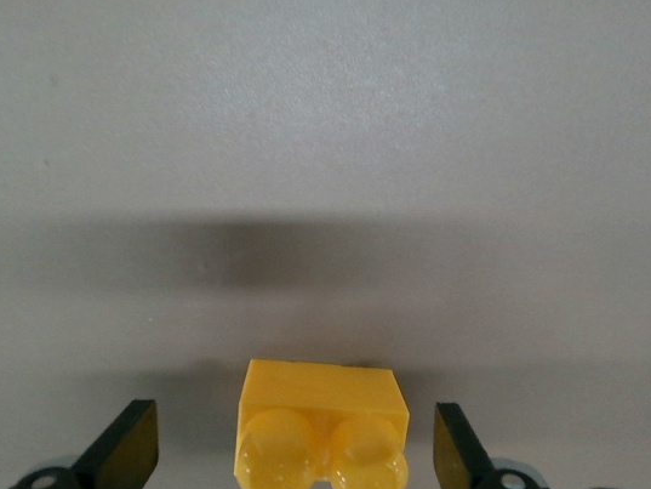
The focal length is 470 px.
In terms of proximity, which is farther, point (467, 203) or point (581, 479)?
point (581, 479)

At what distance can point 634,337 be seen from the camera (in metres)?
0.210

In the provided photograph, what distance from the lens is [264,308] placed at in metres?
0.199

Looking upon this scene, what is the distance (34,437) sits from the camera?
0.666ft

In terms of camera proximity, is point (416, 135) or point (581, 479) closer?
point (416, 135)

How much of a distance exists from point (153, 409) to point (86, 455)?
0.032 metres

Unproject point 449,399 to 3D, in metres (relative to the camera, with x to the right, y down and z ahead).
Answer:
(0.055, 0.069, 0.211)

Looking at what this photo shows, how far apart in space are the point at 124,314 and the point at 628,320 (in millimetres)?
220

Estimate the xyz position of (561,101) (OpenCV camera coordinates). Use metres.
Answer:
(0.097, -0.059, 0.191)

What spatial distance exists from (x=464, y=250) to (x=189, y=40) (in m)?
0.139

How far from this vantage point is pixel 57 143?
0.183 metres

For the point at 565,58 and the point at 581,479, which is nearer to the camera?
the point at 565,58

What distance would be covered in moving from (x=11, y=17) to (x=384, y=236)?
16.6 cm

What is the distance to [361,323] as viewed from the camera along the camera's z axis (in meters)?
0.202

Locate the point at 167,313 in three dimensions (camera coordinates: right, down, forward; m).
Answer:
(-0.066, 0.029, 0.197)

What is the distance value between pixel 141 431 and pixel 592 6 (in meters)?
0.226

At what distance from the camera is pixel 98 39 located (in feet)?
0.581

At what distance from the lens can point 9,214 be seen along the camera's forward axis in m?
0.186

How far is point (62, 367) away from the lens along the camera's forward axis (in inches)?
7.80

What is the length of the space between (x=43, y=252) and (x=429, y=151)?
0.163 m

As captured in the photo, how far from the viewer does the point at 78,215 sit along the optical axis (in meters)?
0.188
